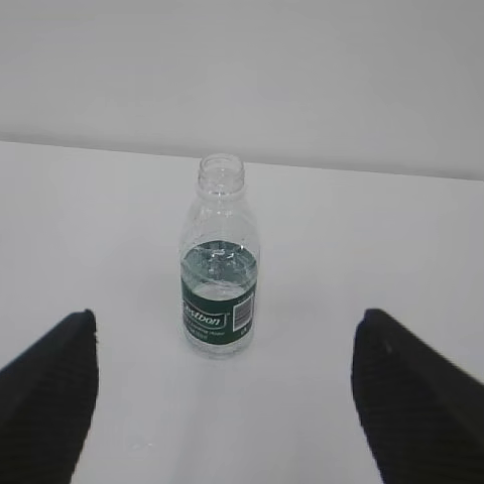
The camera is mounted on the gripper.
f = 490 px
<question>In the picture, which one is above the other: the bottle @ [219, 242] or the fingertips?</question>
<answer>the bottle @ [219, 242]</answer>
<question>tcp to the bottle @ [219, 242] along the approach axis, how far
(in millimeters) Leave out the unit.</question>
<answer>192</answer>
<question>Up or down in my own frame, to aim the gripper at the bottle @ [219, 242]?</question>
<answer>down</answer>
